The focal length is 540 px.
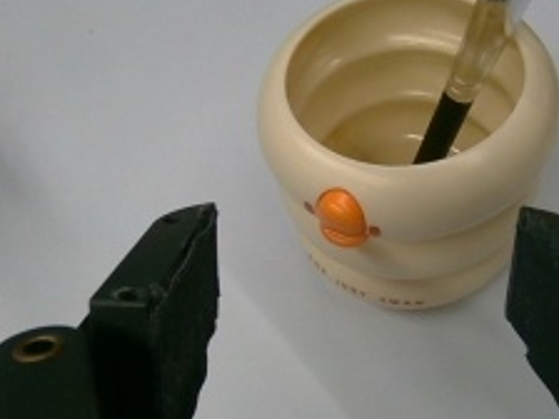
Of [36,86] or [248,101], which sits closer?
[248,101]

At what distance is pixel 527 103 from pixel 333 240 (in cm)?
7.3

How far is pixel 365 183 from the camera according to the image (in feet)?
0.524

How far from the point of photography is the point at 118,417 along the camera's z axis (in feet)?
0.241

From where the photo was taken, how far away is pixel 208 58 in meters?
0.344

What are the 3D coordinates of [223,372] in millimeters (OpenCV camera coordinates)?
(-24, 73, 244)

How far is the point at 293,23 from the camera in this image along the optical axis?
0.341m

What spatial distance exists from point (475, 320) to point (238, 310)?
0.106 metres

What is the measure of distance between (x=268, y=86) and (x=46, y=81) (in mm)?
241

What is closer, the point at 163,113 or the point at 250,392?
the point at 250,392

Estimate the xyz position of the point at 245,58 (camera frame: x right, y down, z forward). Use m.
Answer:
(-0.020, -0.093, 0.336)

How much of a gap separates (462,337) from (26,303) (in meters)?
0.217

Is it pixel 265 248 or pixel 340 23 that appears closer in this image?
pixel 340 23

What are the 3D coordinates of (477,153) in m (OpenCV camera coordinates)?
(0.058, -0.016, 0.155)

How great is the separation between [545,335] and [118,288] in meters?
0.066

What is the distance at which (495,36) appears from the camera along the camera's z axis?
0.173m

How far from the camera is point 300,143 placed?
171mm

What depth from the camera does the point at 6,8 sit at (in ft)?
1.377

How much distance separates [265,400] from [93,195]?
0.506 ft

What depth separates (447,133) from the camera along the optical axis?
206 millimetres

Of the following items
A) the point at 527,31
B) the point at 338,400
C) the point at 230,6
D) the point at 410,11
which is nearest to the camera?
the point at 527,31

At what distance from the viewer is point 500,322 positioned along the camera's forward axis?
0.734ft

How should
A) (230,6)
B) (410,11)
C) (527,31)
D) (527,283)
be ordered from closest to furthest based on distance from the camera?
(527,283) → (527,31) → (410,11) → (230,6)
